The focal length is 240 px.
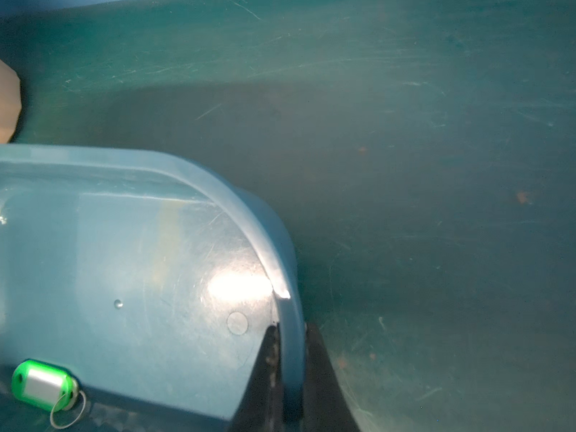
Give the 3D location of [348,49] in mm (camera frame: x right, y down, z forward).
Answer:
(47, -123, 189)

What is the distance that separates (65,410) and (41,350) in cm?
4.1

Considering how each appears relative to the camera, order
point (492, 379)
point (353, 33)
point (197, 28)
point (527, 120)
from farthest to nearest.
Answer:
point (197, 28), point (353, 33), point (527, 120), point (492, 379)

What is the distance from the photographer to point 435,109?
0.552 feet

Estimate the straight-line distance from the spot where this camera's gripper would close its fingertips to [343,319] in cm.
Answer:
6.2

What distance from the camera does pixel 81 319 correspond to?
155 millimetres

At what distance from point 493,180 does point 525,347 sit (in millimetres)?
87

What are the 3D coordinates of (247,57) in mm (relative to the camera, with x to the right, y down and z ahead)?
(-35, -126, 202)

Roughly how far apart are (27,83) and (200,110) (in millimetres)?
199

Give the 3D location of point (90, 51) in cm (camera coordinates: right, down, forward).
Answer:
(-19.6, -15.2, 22.8)

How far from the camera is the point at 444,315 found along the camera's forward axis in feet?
0.466

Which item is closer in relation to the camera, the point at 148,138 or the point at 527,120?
the point at 527,120

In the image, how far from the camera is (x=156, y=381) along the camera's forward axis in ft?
0.489

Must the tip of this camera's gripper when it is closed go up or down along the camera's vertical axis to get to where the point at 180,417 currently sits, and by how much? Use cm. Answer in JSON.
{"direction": "down", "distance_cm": 6.2}

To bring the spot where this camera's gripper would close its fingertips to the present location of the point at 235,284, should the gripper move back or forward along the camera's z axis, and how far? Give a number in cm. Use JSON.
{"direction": "forward", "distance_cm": 3.9}

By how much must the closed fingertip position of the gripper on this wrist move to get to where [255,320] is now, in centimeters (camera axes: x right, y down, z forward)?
(-2.0, 0.5, 3.8)

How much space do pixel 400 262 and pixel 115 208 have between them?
0.584ft

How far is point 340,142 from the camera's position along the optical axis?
0.173m

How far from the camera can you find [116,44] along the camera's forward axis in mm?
225

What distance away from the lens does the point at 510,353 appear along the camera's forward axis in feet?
0.441

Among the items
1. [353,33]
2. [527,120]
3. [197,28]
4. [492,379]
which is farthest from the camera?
[197,28]

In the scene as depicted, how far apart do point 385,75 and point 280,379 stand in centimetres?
19.3

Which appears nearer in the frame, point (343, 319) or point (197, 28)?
point (343, 319)

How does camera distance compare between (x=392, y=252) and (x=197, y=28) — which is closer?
(x=392, y=252)

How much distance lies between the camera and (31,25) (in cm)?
24.7

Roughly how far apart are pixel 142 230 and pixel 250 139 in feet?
0.314

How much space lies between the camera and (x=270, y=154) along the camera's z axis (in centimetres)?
17.9
